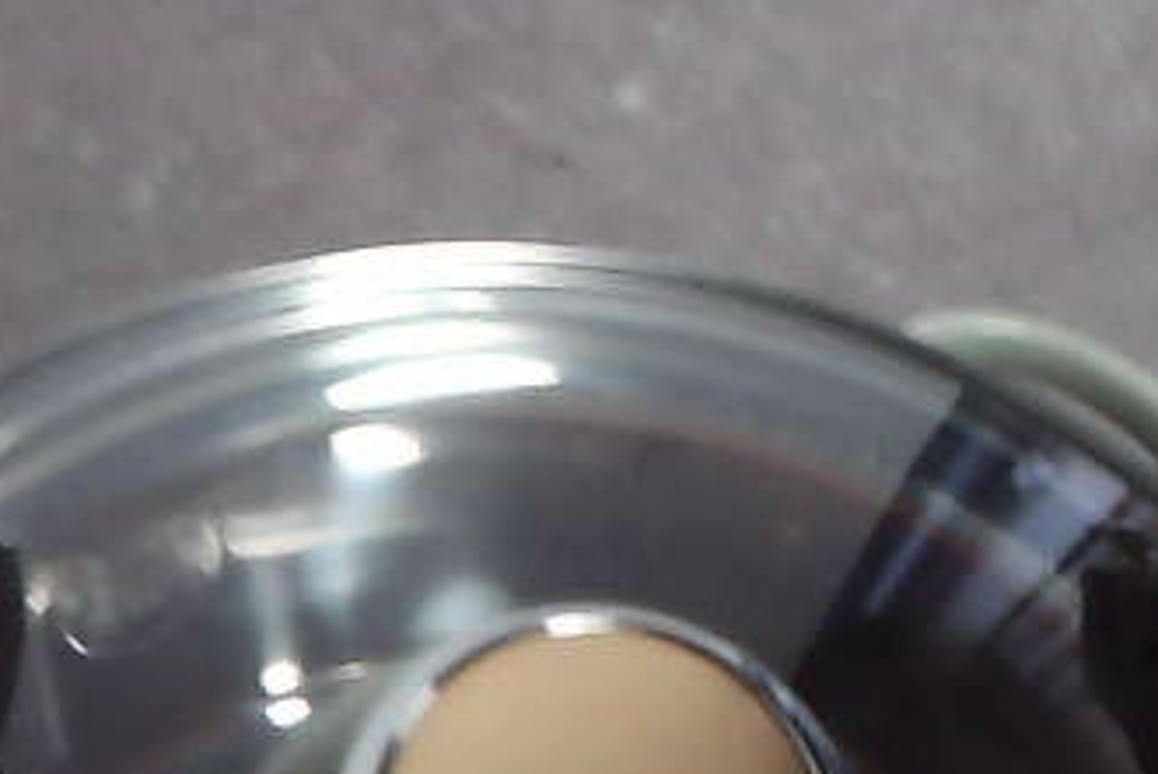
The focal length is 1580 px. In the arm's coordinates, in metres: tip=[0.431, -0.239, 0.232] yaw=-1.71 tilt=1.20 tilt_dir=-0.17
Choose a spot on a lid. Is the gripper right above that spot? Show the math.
Lid: at (281, 478)
Spot straight below the gripper: (548, 697)
Gap right in the image: about -0.036 m
Gap up in the image: about 0.079 m
Image right, in the arm's axes = (cos(yaw), sin(yaw)) = (cos(-1.71), sin(-1.71)) = (-0.139, -0.990)
Image up, in the arm's axes = (-sin(yaw), cos(yaw)) = (0.990, -0.139)
Move = gap right * image right + gap up * image up = -0.036 * (-0.139, -0.990) + 0.079 * (0.990, -0.139) = (0.083, 0.025) m
Goal = tip + move = (0.431, -0.239) + (0.083, 0.025) = (0.514, -0.214) m
Length of the move = sqrt(0.083^2 + 0.025^2) = 0.087 m
Lined up (within 0.02 m)? 0.087 >= 0.02, so no
